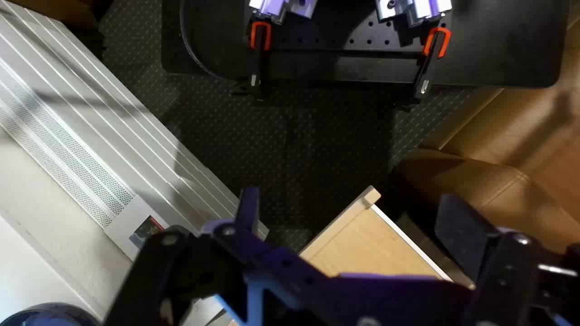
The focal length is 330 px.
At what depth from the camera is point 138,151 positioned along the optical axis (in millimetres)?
852

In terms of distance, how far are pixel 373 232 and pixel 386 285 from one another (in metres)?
0.496

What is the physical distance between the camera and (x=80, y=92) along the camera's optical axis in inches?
34.21

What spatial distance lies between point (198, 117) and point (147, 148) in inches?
18.55

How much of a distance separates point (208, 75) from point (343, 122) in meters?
0.819

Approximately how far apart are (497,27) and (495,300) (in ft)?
1.720

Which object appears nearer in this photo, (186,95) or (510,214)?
(510,214)

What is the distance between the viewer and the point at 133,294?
84 millimetres

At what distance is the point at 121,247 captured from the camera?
71.7 cm

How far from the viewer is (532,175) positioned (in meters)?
0.662

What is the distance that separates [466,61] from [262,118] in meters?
0.908

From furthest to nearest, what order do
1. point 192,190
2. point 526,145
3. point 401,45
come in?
point 192,190 > point 526,145 > point 401,45

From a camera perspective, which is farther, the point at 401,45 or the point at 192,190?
the point at 192,190

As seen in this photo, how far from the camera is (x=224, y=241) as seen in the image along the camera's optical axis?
0.359 feet

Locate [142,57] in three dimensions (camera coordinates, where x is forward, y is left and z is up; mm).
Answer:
(1359, 606, 440)

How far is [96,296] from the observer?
58.0 cm

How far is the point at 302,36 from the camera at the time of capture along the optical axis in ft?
1.678

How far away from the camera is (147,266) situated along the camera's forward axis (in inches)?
3.73

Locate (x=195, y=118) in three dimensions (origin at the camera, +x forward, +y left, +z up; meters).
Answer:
(1.356, 0.391, 0.190)

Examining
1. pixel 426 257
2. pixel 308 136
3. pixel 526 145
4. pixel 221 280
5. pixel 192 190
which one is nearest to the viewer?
pixel 221 280

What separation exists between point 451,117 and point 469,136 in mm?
252

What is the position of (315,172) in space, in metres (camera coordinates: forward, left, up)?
(1.316, -0.097, -0.029)
